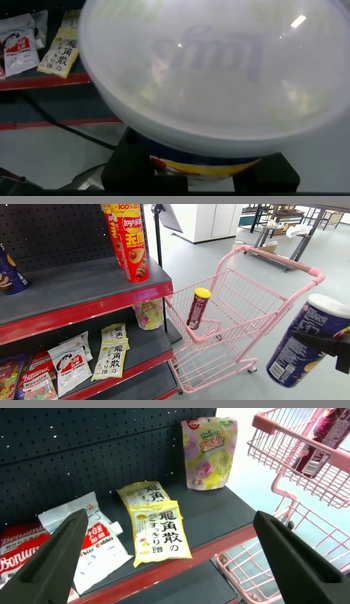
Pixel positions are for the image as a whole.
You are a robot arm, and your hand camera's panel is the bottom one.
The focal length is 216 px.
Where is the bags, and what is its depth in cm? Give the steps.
Location: (156, 527)
Opposite edges: (133, 536), (182, 528)
Size in the image = √((182 - 133)² + (536 - 528)²) = 50 px
Actual size ≈ 12.3 cm
Distance = focal length · actual size / size in the image = 216 · 12.3 / 50 = 53.1 cm
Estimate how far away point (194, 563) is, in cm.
53.7
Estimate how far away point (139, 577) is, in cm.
48.1
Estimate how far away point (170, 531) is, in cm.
52.9
